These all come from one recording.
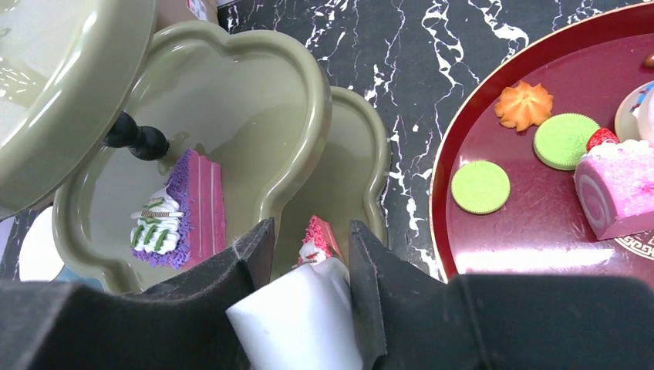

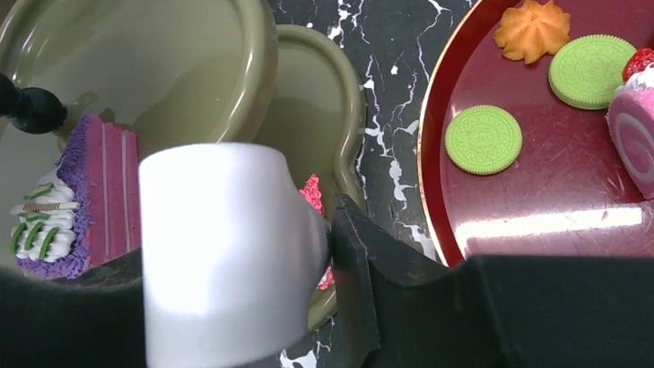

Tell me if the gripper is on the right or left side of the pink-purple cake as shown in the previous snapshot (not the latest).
left

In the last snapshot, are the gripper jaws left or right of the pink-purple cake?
right

